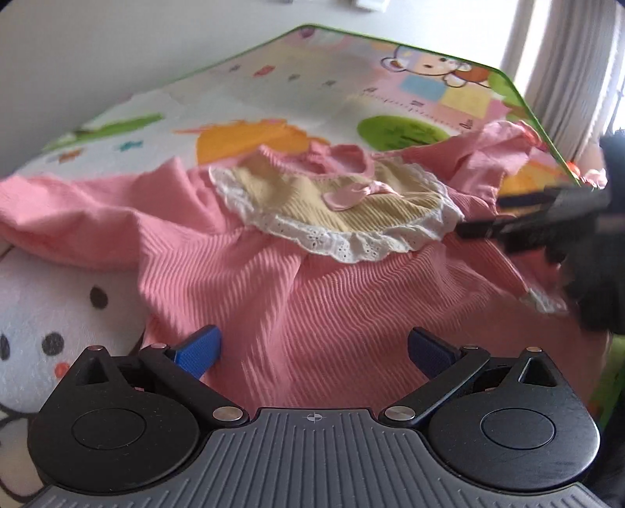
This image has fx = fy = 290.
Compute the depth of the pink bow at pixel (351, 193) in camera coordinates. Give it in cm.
About 25 centimeters.

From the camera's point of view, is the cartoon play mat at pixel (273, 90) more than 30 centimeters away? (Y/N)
Y.

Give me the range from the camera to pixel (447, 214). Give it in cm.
About 25 centimeters.

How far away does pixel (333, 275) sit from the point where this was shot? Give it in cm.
About 19 centimeters.

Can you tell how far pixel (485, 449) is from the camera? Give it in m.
About 0.04 meters.

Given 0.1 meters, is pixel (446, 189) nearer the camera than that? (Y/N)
N.

